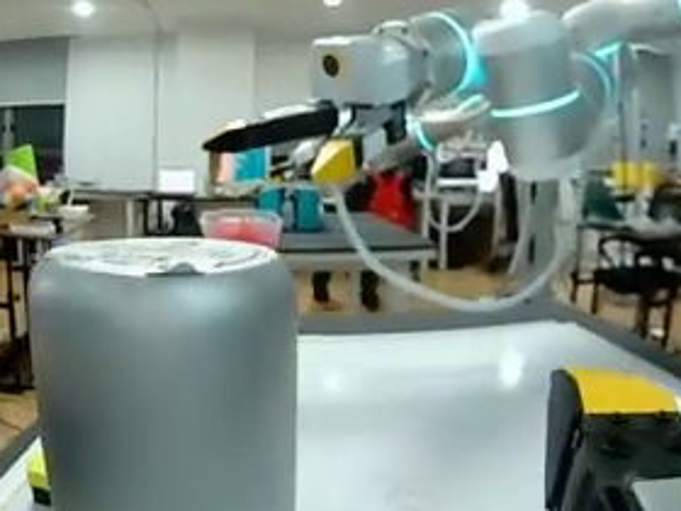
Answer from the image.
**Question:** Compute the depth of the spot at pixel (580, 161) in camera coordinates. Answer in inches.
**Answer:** The camera is 20.5 inches from the spot at pixel (580, 161).

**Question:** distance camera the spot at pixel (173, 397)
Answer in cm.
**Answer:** Estimated at 7.1 centimeters.

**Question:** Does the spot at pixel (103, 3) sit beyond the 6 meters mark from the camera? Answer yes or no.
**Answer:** no

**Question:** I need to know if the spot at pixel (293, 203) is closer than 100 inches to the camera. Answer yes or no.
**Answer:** yes

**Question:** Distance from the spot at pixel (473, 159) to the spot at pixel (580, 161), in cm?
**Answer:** About 498.2 centimeters, straight-line.

